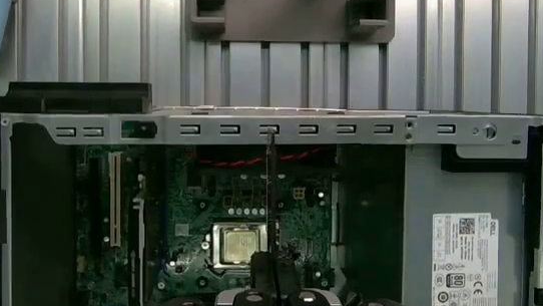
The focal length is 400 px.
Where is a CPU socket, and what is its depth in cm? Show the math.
Pixel: (235, 240)
Edge pixels: (239, 223), (239, 268)
Apparent size = 268 - 223 = 45 px
True size ≈ 4.4 cm
Distance from the camera = focal length × true size / apparent size = 400 × 4.4 / 45 = 39.1 cm
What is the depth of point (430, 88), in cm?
40.2
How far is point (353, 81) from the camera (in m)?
0.399
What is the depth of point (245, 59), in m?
0.393
